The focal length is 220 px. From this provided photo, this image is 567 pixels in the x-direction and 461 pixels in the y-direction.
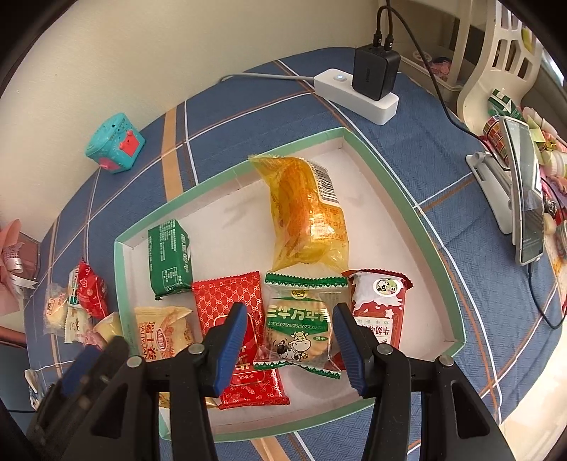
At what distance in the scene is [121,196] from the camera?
0.846 feet

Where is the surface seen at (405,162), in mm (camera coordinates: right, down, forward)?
(130, -96, 200)

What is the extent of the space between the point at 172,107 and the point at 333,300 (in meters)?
0.44

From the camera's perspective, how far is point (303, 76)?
0.26 metres

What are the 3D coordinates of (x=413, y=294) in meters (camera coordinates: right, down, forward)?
(0.108, 0.038, 0.161)

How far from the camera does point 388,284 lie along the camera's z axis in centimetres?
14.3

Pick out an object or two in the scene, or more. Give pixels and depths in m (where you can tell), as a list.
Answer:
- red patterned packet (230,298)
- green-rimmed white tray (378,216): 0.187 m
- green-edged cow biscuit packet (301,319): 0.147 m
- stand (494,194)
- black charger (368,84): 0.185 m

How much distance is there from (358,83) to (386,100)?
4.0 centimetres

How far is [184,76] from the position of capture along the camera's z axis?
26.9cm

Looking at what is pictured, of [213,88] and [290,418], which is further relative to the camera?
[213,88]

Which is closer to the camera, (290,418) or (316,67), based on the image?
(290,418)

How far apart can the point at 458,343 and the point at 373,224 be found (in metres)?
0.13

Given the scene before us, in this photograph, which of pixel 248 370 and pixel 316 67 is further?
pixel 316 67

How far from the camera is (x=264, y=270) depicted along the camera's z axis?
18.9 centimetres

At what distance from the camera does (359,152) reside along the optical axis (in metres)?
0.19

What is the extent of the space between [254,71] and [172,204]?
1.026ft

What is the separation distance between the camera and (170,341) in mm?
147

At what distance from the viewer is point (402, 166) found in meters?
0.20
